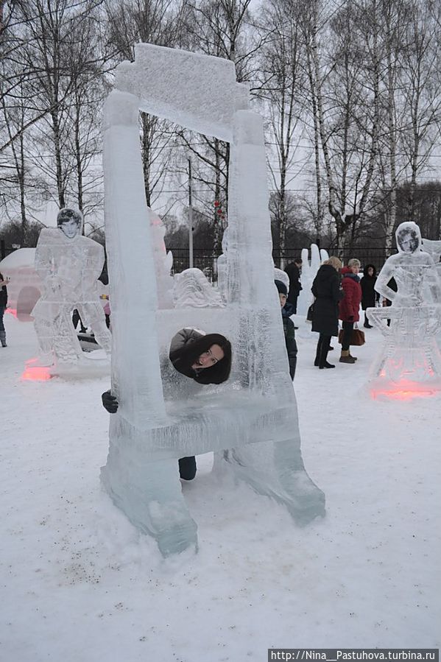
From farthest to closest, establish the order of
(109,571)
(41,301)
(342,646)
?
(41,301)
(109,571)
(342,646)

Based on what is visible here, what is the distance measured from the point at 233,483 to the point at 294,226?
68.8 feet

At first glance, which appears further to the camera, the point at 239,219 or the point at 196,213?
the point at 196,213

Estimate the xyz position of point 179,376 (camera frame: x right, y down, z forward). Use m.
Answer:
(-0.26, 0.29, 3.27)

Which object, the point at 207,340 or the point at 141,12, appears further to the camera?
the point at 141,12

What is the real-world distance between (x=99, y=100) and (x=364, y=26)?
7.85 metres

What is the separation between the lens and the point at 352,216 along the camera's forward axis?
16391 mm

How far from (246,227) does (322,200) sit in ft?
50.2

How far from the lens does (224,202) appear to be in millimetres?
14883

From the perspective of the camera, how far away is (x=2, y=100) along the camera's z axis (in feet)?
37.6

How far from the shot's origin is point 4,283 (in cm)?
962

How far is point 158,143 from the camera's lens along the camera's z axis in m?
15.1

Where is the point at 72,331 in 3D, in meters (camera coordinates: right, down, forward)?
(-1.97, 0.01, 6.87)

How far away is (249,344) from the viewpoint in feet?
10.7

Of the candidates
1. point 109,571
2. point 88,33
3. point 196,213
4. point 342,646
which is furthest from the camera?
point 196,213

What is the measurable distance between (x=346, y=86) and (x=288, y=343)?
1388cm

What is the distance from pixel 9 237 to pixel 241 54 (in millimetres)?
23319

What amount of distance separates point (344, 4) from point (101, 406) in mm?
14651

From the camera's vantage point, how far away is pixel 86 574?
98.8 inches

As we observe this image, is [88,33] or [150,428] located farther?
[88,33]

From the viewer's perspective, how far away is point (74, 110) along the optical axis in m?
15.4

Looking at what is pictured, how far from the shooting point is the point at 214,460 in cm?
364

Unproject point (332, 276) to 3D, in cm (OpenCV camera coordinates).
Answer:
(160, -78, 738)
